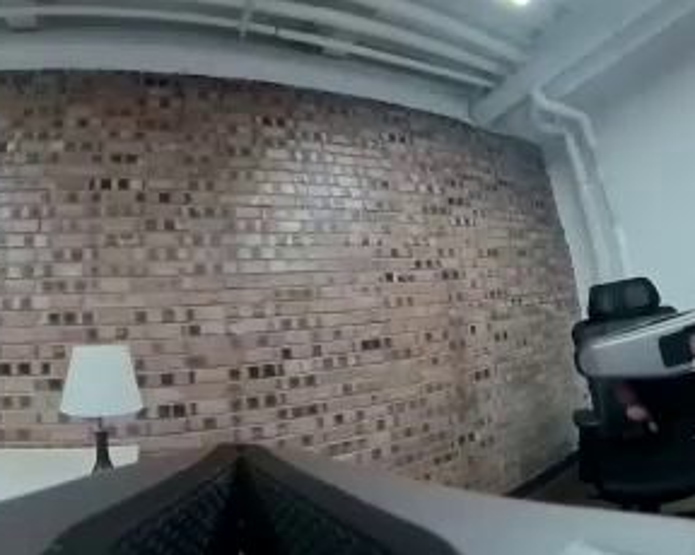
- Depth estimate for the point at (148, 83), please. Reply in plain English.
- 1.37 meters, roughly.
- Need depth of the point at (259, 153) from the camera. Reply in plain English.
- Roughly 1.59 meters.
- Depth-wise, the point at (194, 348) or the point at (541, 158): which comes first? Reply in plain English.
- The point at (194, 348) is the nearer one.
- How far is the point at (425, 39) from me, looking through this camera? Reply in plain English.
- The camera is 1.85 meters from the point at (425, 39).
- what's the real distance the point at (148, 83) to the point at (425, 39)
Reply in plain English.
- I'd say 1.48 meters.
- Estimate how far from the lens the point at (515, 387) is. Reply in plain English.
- 2.19 meters or so.
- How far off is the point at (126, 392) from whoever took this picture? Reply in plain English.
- It's 0.77 meters away.
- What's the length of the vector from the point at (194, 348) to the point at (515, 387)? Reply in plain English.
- About 1.87 meters apart.
